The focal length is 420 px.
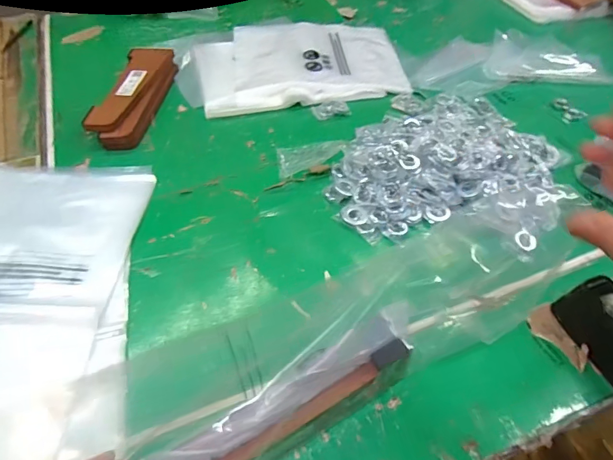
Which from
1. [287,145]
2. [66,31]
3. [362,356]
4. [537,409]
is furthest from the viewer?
[66,31]

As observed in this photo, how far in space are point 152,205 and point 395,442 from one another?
43.9cm

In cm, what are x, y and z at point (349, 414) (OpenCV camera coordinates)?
(4.5, 19.3, 43.9)

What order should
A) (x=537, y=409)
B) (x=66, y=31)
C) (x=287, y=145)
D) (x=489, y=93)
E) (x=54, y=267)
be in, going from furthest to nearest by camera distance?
(x=66, y=31), (x=489, y=93), (x=287, y=145), (x=54, y=267), (x=537, y=409)

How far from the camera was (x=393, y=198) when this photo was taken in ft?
1.954

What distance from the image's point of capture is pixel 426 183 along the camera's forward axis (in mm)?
601

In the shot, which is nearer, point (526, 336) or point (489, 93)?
point (526, 336)

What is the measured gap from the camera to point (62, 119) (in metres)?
0.727

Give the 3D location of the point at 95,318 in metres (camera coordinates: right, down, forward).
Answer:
(-0.246, 0.103, 0.491)

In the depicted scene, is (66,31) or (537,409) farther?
(66,31)

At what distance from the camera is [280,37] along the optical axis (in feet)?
2.806

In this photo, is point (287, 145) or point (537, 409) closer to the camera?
point (537, 409)

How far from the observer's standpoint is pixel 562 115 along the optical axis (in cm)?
76.4

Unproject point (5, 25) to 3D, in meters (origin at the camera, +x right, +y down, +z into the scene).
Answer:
(-0.637, -0.433, 0.888)

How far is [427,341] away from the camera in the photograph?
47.8 cm

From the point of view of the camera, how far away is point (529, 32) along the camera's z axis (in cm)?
91.0

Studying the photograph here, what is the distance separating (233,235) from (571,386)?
0.442 m

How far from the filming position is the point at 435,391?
45.2 cm

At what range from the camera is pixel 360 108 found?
753 mm

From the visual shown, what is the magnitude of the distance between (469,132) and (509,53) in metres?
0.307

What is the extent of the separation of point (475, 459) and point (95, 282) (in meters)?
0.470

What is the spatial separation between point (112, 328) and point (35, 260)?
0.492ft

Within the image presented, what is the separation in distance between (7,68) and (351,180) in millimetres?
703
